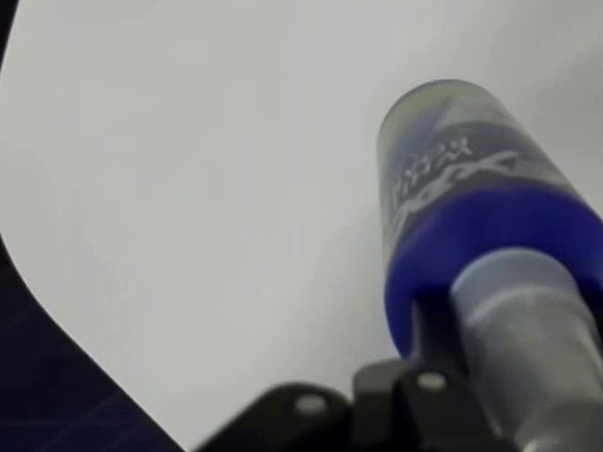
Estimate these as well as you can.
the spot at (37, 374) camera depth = 142.8 cm.
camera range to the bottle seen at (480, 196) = 17.3 cm.
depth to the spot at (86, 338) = 52.0 cm.
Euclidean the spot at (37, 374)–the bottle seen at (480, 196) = 136.7 cm.
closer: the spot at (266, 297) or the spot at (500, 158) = The spot at (500, 158).
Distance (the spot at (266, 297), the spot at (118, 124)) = 13.7 cm.
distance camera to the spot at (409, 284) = 17.5 cm.
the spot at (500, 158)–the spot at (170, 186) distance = 31.5 cm.
